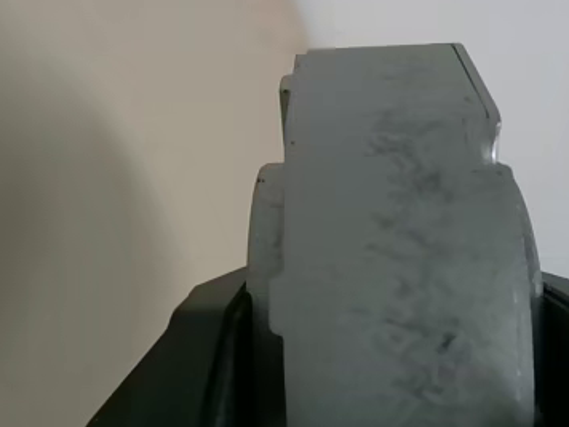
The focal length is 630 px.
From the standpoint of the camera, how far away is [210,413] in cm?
6.4

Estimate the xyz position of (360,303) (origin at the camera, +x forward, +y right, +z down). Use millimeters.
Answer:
(71, 9, 10)

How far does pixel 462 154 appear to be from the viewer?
0.081m

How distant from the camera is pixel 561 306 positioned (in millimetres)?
76

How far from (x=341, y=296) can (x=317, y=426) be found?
0.58 inches

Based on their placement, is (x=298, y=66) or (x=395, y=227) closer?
(x=395, y=227)

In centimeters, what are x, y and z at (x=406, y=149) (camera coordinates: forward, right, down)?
(8.3, 1.6, -0.8)

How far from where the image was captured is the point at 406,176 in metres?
0.080

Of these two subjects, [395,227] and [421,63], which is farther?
[421,63]

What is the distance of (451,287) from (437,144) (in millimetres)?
21

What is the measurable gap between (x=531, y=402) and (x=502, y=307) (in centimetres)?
1.1

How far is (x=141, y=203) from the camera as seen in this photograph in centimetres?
22.4

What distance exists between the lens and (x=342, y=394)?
68 millimetres

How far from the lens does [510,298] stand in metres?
0.070

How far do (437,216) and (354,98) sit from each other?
26 millimetres

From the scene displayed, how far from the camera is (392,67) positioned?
0.101m

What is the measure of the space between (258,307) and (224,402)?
0.59 inches

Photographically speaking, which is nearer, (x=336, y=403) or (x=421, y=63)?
(x=336, y=403)

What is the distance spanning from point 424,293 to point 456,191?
0.015 metres

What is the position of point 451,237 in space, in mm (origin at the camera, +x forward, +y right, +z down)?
(74, 20, 3)

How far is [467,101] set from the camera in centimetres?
8.8
